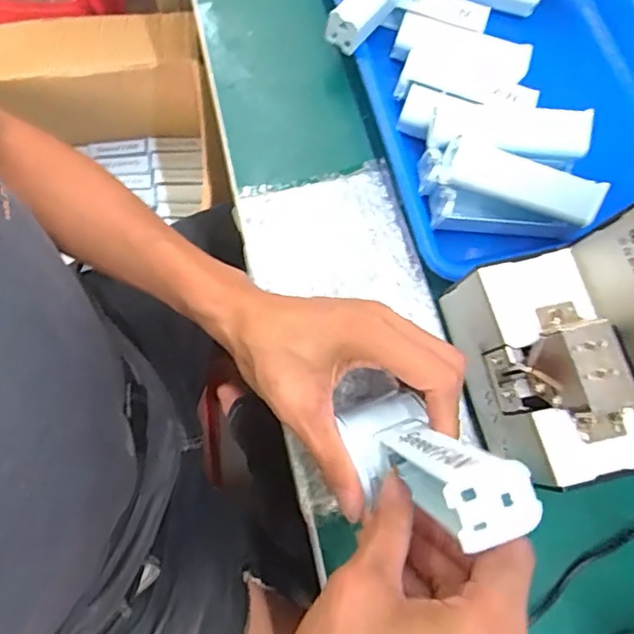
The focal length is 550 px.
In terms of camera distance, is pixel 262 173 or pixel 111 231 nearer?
pixel 111 231

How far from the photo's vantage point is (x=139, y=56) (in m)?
0.77

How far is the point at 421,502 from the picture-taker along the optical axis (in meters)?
0.30

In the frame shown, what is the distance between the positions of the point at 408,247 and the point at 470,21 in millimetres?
191

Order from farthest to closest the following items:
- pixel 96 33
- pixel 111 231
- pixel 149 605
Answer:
pixel 96 33
pixel 149 605
pixel 111 231

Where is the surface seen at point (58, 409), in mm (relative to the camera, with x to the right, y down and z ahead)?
(-136, 48, 283)

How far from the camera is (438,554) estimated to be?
29.2 cm

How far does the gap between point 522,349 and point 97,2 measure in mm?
1171

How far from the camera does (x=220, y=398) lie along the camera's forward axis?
3.085 ft

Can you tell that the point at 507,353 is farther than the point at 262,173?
No

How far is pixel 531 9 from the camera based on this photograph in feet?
1.49

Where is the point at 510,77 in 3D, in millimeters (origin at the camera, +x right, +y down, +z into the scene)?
(144, -183, 418)

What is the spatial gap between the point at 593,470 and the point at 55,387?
28.2cm

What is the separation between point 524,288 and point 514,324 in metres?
0.02

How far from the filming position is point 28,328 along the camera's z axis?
261 millimetres

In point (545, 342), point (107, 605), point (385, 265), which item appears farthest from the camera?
point (107, 605)

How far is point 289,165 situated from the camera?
16.58 inches

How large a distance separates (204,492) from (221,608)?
105 millimetres

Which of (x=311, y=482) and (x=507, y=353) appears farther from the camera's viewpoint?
(x=311, y=482)

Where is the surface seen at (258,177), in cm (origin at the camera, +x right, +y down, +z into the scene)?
(-4.7, -11.1, 41.9)

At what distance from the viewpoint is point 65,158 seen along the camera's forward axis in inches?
14.52

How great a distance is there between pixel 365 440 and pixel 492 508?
102 millimetres

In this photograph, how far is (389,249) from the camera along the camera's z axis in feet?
1.34
